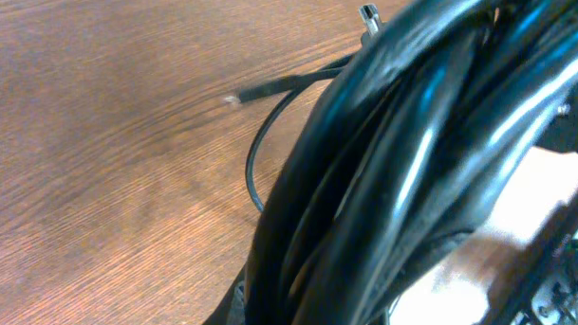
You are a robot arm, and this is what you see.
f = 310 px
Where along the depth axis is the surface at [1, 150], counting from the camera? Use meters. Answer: 0.233 meters
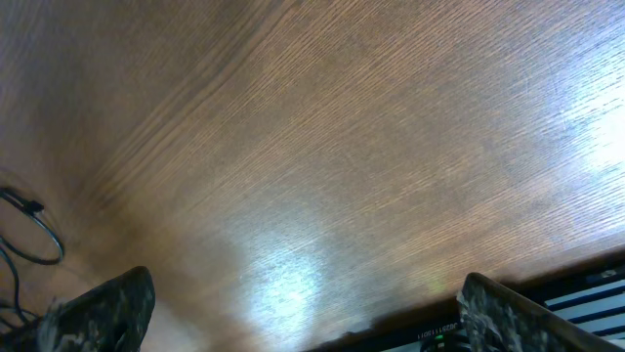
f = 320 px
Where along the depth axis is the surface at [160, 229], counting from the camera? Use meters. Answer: 0.407 meters
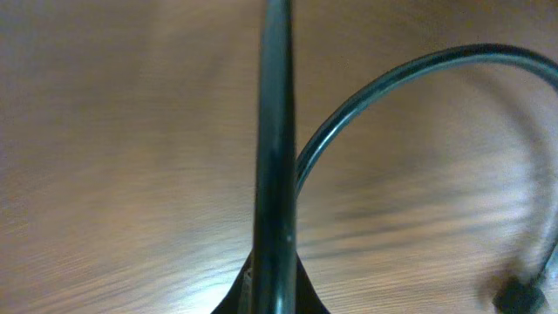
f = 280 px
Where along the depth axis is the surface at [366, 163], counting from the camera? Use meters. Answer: 0.153 meters
